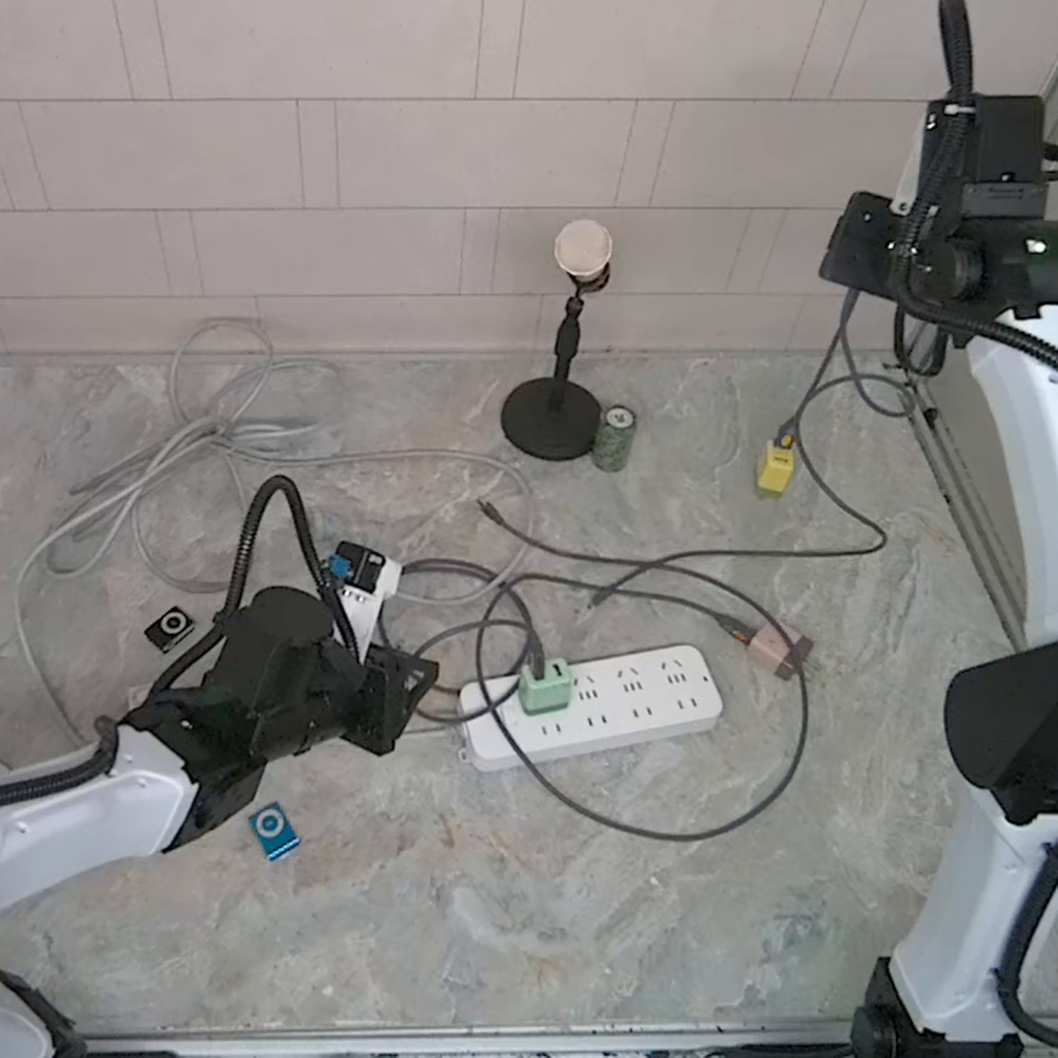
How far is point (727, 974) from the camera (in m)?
0.800
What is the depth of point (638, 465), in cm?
111.8
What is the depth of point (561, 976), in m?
0.800
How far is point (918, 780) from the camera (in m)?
0.894
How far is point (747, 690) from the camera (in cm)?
94.9
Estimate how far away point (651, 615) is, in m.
1.001
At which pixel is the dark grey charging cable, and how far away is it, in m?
(648, 575), 1.022 m
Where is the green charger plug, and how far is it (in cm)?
(546, 692), 88.0 cm
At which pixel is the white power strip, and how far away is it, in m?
(653, 696), 0.918 m
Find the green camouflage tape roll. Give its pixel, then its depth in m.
(617, 426), 1.066 m
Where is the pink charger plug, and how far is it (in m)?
(781, 653), 0.946 m
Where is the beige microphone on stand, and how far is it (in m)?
(551, 419), 1.138 m
